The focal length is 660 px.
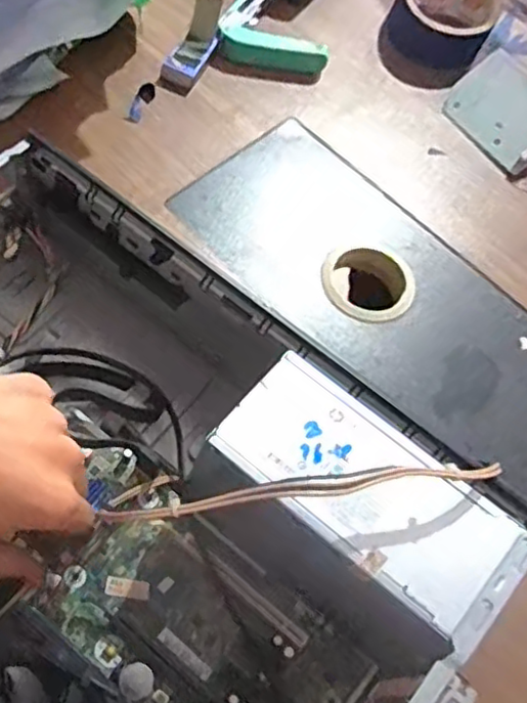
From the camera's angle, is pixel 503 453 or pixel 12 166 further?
pixel 503 453

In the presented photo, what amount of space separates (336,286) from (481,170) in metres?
0.178

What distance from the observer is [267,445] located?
34.2 cm

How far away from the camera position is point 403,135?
62.5 centimetres

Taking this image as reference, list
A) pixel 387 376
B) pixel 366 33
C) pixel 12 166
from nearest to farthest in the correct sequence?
pixel 12 166, pixel 387 376, pixel 366 33

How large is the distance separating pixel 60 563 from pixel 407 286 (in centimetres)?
33.2

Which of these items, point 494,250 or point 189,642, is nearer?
point 189,642

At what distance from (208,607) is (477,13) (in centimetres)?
56.3

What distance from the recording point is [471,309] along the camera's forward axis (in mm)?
547

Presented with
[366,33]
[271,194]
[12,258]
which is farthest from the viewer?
[366,33]

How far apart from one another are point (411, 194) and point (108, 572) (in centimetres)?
39.1

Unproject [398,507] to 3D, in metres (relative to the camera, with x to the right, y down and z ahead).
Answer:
(0.064, 0.081, 0.346)

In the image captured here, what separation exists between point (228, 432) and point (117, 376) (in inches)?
4.51

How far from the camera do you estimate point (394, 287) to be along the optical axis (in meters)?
0.543

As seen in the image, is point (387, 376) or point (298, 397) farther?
point (387, 376)

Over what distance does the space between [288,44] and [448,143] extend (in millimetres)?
160

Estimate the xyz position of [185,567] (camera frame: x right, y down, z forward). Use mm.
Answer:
(-48, 132, 382)

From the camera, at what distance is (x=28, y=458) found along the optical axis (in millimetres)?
277

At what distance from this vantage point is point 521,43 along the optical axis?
70.8 centimetres

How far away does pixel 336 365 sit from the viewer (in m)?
0.497

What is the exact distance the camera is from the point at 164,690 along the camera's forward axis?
348 mm

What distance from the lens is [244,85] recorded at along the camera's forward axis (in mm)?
608

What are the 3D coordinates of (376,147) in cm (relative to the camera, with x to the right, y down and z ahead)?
(8.3, -16.1, 61.2)
